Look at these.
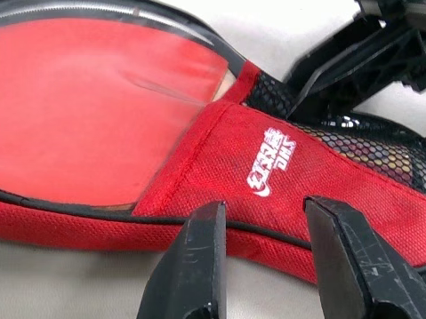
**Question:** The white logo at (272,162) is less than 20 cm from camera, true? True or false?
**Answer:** true

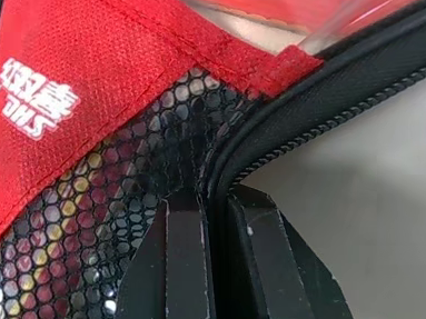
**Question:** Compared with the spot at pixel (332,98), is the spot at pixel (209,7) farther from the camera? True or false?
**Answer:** true

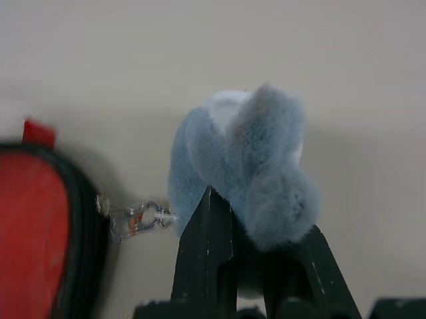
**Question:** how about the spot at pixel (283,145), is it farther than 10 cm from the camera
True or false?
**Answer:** false

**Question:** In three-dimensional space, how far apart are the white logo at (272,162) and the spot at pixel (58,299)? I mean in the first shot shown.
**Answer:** 10.0 cm

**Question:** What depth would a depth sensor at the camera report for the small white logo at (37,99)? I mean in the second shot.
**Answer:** 11.2 cm

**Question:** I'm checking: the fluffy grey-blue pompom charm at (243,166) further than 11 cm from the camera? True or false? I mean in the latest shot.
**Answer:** false

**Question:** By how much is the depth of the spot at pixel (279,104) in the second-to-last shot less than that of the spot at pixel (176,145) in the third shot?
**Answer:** 2.0 cm

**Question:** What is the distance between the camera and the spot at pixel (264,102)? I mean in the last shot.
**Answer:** 6.5 cm

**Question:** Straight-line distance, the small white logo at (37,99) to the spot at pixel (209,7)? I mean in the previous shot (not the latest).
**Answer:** 5.1 cm

